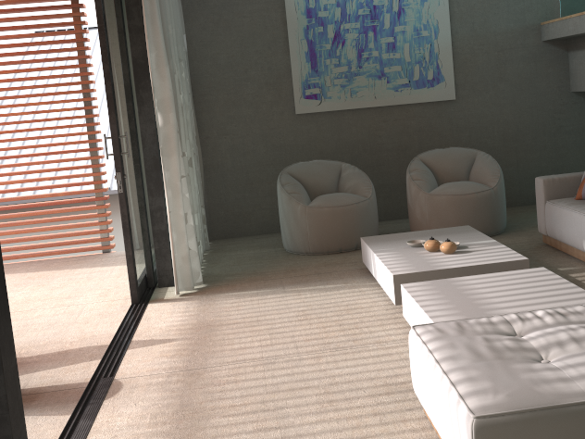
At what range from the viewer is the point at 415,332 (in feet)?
11.3

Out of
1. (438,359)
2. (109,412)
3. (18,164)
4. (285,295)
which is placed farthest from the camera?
(18,164)

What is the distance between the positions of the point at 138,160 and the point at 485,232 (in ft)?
10.1

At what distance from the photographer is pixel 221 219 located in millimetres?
8672

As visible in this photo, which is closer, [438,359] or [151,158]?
[438,359]

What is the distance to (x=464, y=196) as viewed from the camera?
7.20 meters

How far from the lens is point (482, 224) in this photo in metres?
7.24

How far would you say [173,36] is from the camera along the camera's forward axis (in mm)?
7163

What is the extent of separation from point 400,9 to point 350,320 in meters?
4.40

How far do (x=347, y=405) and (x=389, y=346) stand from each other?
0.83 m

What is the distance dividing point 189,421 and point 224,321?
165 cm

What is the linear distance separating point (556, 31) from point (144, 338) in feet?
17.6

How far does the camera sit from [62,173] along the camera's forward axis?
38.9 feet

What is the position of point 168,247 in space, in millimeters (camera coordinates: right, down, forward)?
(-987, 222, 6634)

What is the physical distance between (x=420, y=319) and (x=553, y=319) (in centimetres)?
111

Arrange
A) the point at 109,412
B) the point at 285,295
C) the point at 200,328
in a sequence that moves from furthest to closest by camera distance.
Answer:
the point at 285,295, the point at 200,328, the point at 109,412

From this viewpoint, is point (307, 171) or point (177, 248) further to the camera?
point (307, 171)

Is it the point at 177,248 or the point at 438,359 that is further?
the point at 177,248

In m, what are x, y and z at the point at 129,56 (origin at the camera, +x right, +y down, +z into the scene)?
(-1.32, -1.32, 6.71)

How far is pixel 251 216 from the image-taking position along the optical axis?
868 cm

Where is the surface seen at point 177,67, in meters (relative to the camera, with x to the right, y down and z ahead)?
(-0.96, -1.28, 6.90)

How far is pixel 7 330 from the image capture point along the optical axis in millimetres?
2309

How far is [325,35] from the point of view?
843 cm
